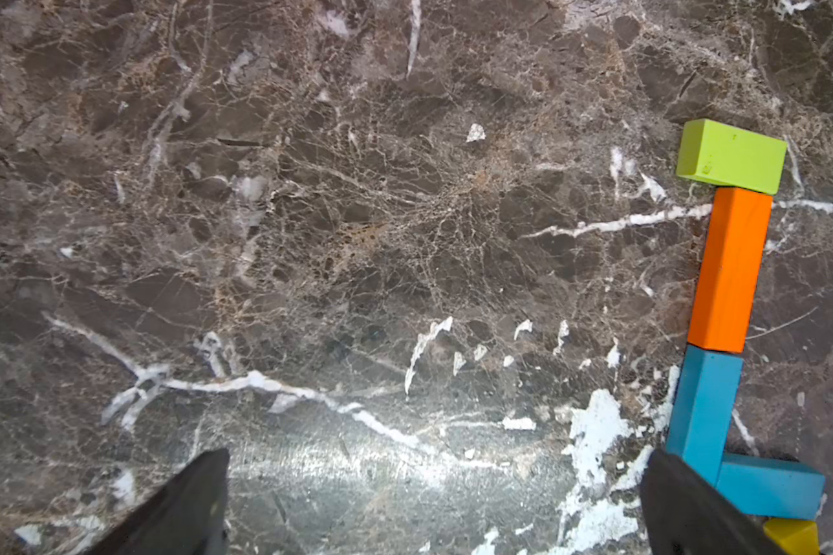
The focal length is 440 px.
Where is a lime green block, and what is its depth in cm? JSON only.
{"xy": [728, 155], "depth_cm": 24.6}
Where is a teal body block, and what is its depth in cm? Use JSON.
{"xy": [711, 370], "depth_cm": 25.6}
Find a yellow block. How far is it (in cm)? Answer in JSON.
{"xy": [793, 535], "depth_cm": 28.4}
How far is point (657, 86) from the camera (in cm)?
24.7
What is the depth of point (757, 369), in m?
0.285
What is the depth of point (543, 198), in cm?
23.5
